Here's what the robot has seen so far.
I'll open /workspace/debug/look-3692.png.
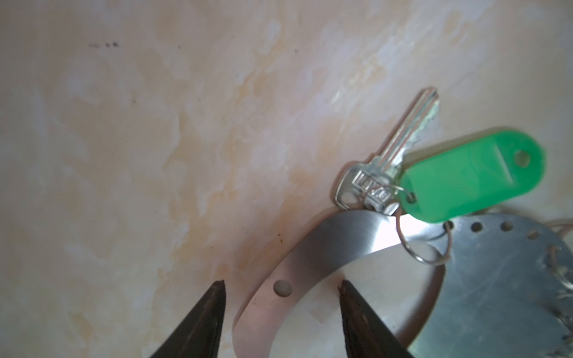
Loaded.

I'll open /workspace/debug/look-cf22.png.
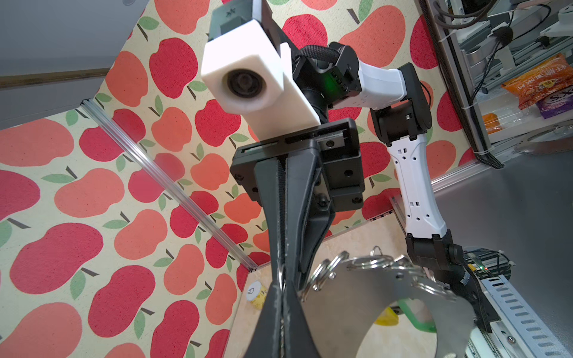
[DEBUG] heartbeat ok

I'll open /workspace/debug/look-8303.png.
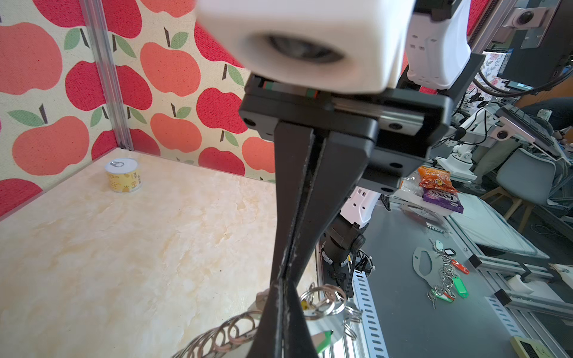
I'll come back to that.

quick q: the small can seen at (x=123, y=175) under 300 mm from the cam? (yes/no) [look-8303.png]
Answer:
no
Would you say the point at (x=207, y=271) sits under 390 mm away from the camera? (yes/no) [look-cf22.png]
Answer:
no
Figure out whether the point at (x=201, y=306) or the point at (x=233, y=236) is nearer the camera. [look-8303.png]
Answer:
The point at (x=201, y=306), I think.
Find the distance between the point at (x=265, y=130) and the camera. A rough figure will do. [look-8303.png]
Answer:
I'd estimate 119 mm.
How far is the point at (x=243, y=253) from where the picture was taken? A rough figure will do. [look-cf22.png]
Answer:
Its depth is about 1023 mm.
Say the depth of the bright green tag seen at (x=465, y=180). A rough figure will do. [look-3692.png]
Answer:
74 mm or so.
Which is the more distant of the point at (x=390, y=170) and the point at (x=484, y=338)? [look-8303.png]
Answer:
The point at (x=484, y=338).
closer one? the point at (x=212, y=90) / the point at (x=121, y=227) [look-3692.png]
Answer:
The point at (x=212, y=90), by the look of it.
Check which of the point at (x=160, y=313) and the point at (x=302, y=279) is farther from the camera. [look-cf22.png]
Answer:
the point at (x=160, y=313)
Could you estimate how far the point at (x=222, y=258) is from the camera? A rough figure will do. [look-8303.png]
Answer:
It's roughly 469 mm from the lens.
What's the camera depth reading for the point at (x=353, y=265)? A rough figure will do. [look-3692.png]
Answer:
Roughly 93 mm from the viewpoint.
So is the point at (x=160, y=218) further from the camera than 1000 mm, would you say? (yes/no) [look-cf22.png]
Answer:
no
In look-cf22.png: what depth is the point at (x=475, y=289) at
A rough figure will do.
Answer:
Its depth is about 413 mm.
